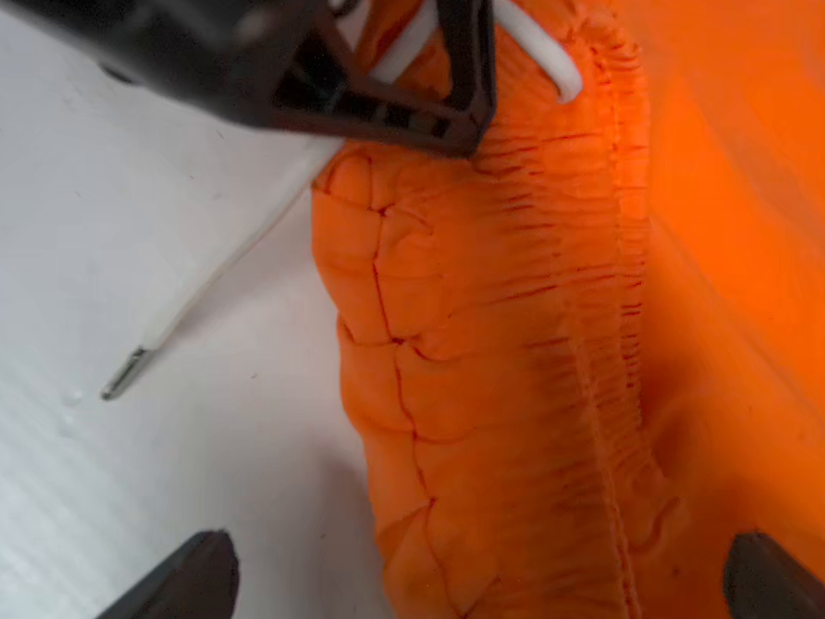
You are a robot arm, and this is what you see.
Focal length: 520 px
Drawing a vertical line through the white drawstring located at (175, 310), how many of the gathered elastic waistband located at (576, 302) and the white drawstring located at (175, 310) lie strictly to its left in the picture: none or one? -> none
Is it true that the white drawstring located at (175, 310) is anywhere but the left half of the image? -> no
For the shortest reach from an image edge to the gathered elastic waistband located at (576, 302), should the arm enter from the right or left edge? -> right
